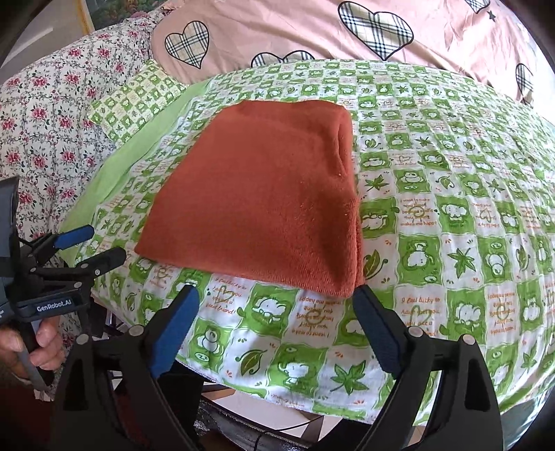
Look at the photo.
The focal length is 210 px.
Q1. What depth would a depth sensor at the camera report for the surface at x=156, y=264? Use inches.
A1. It's roughly 8.5 inches from the lens.

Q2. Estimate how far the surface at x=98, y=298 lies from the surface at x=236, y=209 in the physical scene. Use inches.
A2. It comes to 10.7 inches.

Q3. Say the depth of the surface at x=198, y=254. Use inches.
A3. I'd estimate 7.2 inches.

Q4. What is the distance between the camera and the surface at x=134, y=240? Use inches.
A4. Estimated at 9.8 inches.

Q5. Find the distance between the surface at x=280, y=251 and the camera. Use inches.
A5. The depth is 6.5 inches.

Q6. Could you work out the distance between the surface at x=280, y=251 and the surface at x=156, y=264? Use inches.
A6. Around 6.0 inches, point to point.

